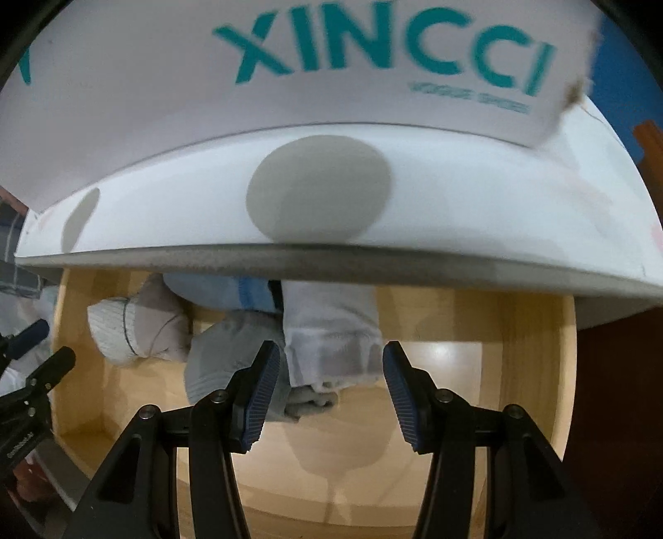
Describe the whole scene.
A black two-fingered gripper reaches toward an open wooden drawer holding several bundled fabric items. Above the drawer is a white surface with grey dots, and a white box with printed lettering sits on top of it.
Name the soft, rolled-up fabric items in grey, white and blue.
Folded or rolled socks
Find the distance between the spot at pixel <133, 328> and the camera. In m, please. No need to be exact. Digits only.
0.18
What's the 3D distance the open wooden drawer at pixel <535, 332> to the spot at pixel <133, 328>, in m? No need to be exact. Digits only.
0.32
How far into the scene is the open wooden drawer at pixel <535, 332>, counting from the camera, in m? No need to be exact. Digits only.
0.12
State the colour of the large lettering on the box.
The large lettering is teal.
